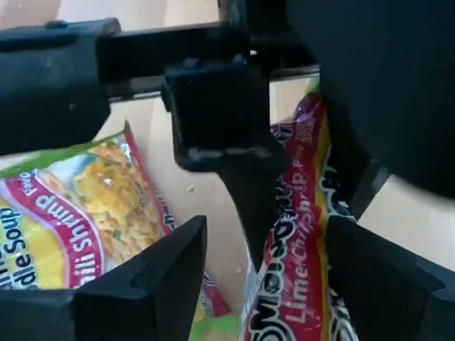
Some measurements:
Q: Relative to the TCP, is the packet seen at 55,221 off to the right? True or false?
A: false
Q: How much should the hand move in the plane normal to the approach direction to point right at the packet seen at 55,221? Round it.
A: left 11cm; down 3cm
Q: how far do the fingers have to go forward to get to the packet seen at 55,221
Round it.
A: about 5cm
